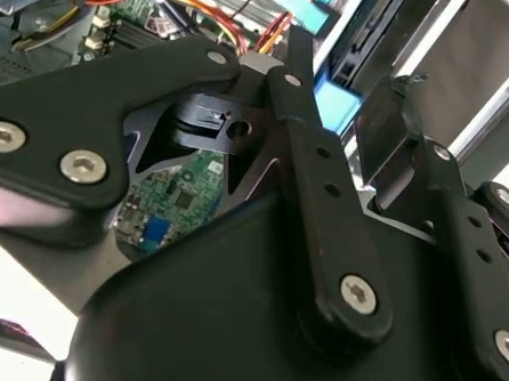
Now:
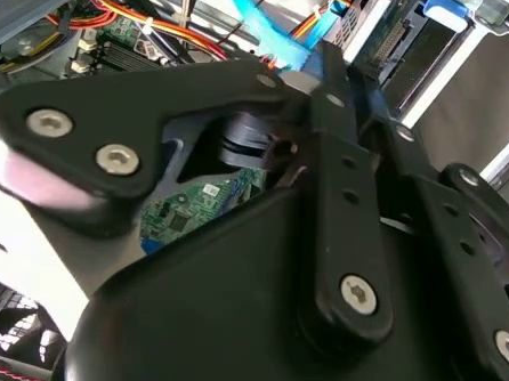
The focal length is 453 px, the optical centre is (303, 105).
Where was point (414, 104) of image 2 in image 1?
[406, 59]
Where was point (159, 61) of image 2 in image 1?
[168, 37]
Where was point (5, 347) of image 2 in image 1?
hidden
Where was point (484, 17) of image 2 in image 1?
out of view
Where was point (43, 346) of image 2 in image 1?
hidden
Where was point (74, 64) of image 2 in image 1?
[88, 40]
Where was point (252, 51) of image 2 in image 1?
[257, 31]
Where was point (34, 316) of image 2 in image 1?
hidden
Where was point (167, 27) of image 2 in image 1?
out of view
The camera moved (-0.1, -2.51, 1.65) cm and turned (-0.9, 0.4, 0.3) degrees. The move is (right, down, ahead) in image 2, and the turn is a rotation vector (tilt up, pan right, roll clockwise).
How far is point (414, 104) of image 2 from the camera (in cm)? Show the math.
In image 1: (406, 59)
Lens distortion: small
With the camera's turn undone = (406, 59) rotated by (0.9, -0.4, -0.3) degrees = (403, 51)
Disparity in y = 51 − 104 = -53 px
Pixels from centre = 51 − 105 = -54 px
Depth = (focal length × move down − pixels from centre × move ahead) ÷ disparity = (453 × (-2.51) − (-54) × 1.65) ÷ (-53) = (-1137.03 − (-89.1)) ÷ (-53) = -1047.93 ÷ (-53) = 19.8 cm
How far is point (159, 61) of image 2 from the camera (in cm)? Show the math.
In image 1: (168, 37)
Lens distortion: small
With the camera's turn undone = (168, 37) rotated by (0.9, -0.4, -0.3) degrees = (164, 30)
Disparity in y = 30 − 61 = -31 px
Pixels from centre = 30 − 105 = -75 px
Depth = (focal length × move down − pixels from centre × move ahead) ÷ disparity = (453 × (-2.51) − (-75) × 1.65) ÷ (-31) = (-1137.03 − (-123.75)) ÷ (-31) = -1013.28 ÷ (-31) = 32.7 cm
